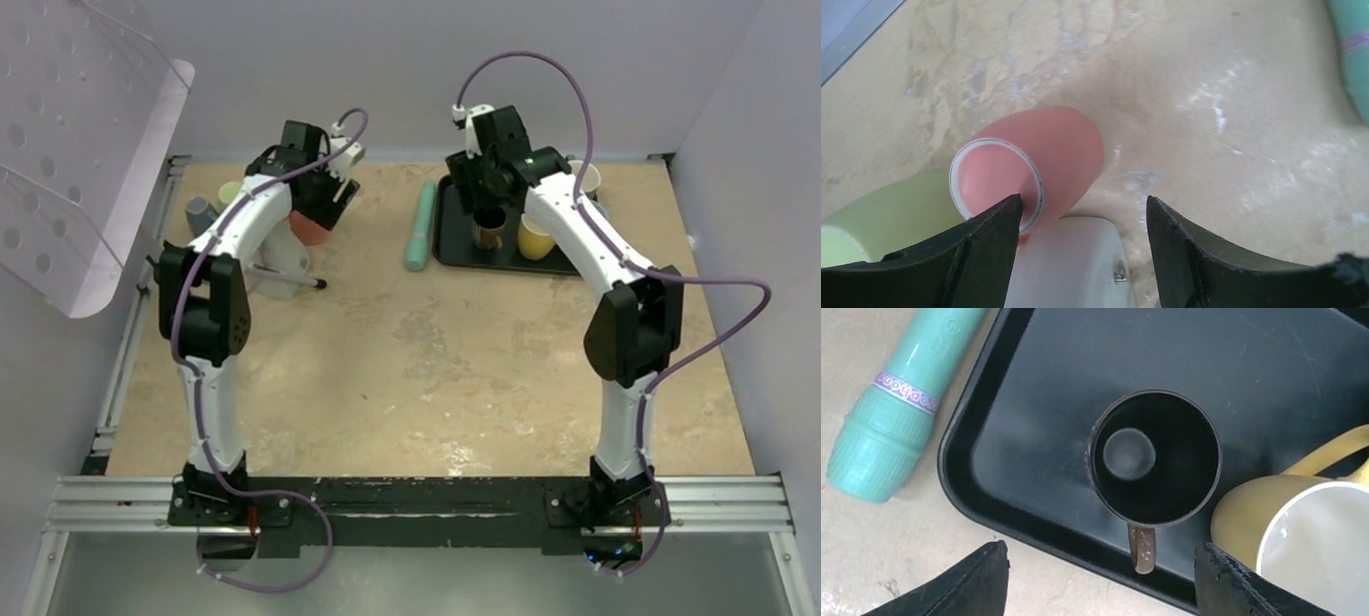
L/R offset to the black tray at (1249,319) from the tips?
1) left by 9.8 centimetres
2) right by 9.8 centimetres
2) right by 9.8 centimetres
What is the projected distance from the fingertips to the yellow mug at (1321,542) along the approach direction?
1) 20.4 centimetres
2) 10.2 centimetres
2) 10.2 centimetres
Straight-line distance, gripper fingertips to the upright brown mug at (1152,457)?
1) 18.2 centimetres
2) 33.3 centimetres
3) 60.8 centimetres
1) 18.2 centimetres
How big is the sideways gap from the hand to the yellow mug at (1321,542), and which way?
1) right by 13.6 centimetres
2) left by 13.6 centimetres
1) right by 13.6 centimetres
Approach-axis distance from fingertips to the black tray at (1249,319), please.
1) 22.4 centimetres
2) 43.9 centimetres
1) 22.4 centimetres
